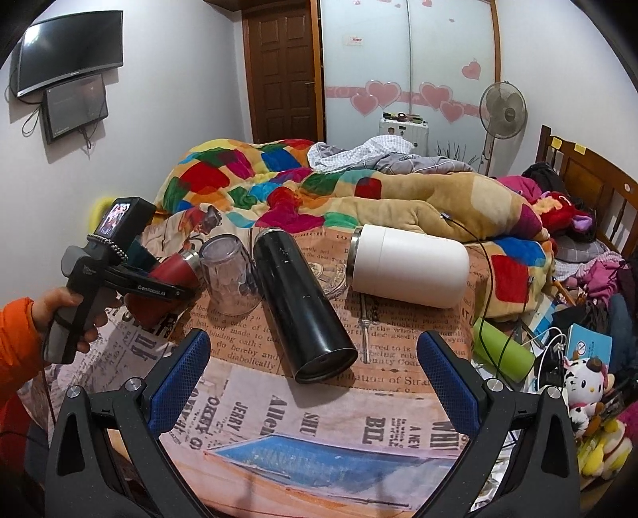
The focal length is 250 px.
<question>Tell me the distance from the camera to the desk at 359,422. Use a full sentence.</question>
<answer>Looking through the camera, the desk at 359,422 is about 19.3 cm away.</answer>
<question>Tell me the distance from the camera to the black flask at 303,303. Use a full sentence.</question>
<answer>Looking through the camera, the black flask at 303,303 is about 23.2 cm away.</answer>
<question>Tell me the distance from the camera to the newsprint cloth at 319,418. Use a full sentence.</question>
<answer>Looking through the camera, the newsprint cloth at 319,418 is about 19.9 cm away.</answer>
